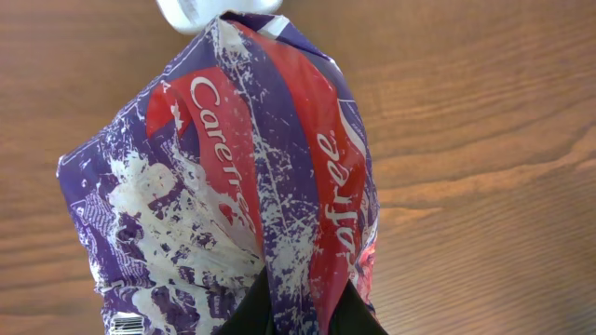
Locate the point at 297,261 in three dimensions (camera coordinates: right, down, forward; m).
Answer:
(-0.001, 0.021, 0.067)

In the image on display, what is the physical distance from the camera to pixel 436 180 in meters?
0.247

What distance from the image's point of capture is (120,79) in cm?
21.9

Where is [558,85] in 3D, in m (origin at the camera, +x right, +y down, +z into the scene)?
(0.234, -0.075, 0.272)

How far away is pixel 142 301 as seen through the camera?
0.321ft

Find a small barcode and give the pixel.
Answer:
(128,323)

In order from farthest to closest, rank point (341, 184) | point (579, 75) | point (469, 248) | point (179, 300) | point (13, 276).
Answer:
1. point (579, 75)
2. point (469, 248)
3. point (13, 276)
4. point (179, 300)
5. point (341, 184)

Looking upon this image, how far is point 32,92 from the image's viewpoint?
0.689 feet

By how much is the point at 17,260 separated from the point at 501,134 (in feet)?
1.238

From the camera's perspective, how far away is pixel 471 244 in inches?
9.67

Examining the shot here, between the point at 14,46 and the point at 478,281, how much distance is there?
38.9cm

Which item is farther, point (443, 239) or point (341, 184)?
point (443, 239)

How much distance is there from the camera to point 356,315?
6.0 centimetres

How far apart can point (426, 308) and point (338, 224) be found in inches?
8.22

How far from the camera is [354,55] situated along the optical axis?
0.247 meters

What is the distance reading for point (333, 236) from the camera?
71 millimetres

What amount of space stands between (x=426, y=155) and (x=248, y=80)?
21.1 centimetres

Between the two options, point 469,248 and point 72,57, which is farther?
point 469,248
